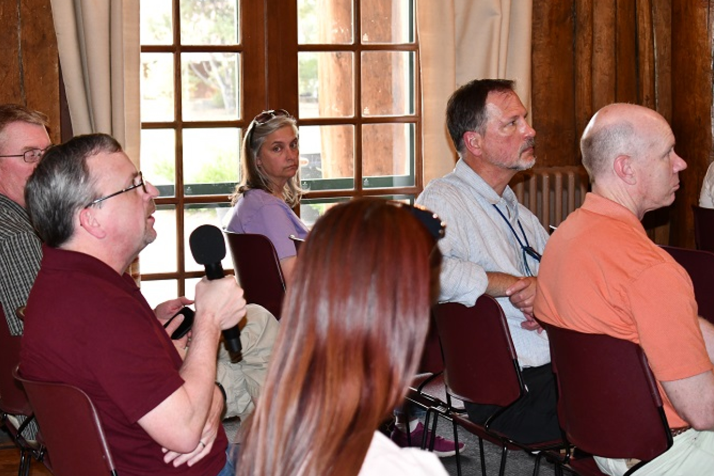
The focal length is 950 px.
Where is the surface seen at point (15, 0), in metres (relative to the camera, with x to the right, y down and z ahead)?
(-1.69, -1.18, 4.70)

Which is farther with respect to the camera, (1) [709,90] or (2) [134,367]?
(1) [709,90]

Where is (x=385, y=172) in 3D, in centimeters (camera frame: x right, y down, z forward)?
(17, -39, 573)

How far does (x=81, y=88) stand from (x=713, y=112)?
3697 mm

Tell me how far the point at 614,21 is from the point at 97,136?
171 inches

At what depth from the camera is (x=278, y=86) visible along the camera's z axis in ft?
17.8

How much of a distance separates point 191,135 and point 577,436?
3.23m

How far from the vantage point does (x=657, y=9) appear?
19.8 feet

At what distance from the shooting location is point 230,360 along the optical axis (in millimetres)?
3082

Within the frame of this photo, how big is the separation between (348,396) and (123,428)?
1.03 metres

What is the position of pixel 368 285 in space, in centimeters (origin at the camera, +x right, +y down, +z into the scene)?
(2, 6, 129)

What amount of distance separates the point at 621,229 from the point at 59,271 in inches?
58.5

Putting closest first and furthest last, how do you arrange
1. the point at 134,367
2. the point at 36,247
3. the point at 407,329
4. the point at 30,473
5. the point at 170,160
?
the point at 407,329, the point at 134,367, the point at 36,247, the point at 30,473, the point at 170,160

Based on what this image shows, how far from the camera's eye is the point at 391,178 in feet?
18.9

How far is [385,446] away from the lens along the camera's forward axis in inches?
52.7

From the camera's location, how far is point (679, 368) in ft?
7.84

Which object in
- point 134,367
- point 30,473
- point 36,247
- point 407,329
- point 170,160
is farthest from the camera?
point 170,160

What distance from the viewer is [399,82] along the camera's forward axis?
5688 millimetres

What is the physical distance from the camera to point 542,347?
337cm

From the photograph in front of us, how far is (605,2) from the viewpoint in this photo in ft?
19.4

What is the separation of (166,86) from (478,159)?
2.08 meters

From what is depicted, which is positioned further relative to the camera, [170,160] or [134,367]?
[170,160]

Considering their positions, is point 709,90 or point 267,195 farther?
point 709,90
